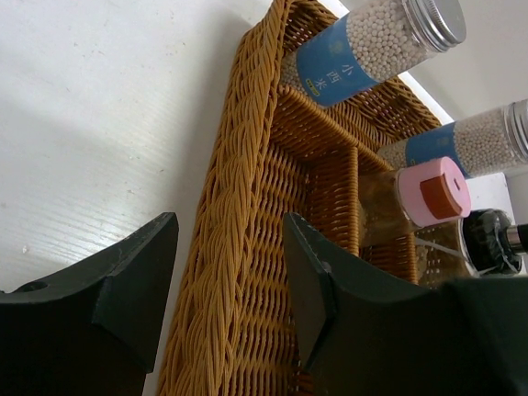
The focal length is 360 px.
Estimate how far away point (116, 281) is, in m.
0.082
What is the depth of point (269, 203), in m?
0.287
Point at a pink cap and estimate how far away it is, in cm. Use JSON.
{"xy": [433, 191], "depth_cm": 25.3}
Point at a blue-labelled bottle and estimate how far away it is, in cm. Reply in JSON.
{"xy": [413, 21], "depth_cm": 22.6}
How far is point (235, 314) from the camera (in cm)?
17.9
